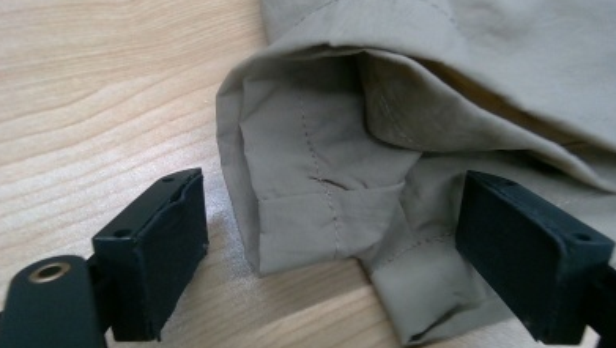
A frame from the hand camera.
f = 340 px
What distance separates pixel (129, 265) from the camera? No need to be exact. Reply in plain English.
Approximately 0.06 m.
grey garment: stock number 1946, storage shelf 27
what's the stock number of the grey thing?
stock number 1946
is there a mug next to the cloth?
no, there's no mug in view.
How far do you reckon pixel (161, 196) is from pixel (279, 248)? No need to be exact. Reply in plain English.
It comes to 0.03 m.
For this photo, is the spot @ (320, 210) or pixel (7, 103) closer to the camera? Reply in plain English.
The spot @ (320, 210), it seems.
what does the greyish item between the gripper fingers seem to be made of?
it seems to be made of woven fabric.
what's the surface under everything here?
a light wood-grain surface
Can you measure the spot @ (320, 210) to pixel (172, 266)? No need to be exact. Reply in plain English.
Just about 0.04 m.
